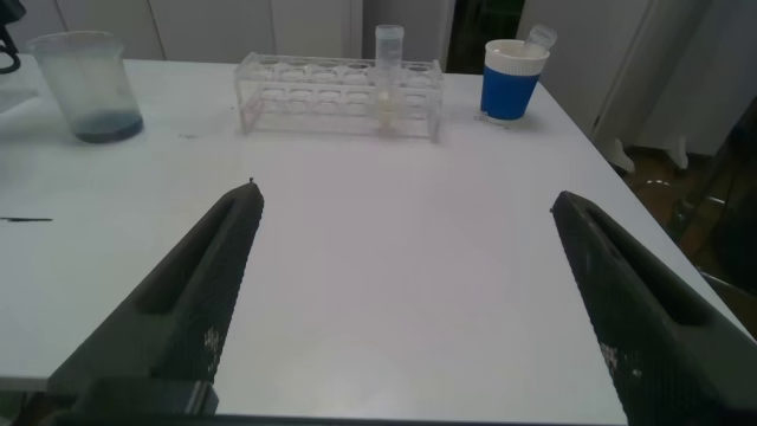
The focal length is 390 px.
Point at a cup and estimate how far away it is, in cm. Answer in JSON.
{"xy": [513, 69], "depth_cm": 45.8}
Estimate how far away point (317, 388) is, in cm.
22.7
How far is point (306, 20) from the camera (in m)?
1.133
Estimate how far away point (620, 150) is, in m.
1.681
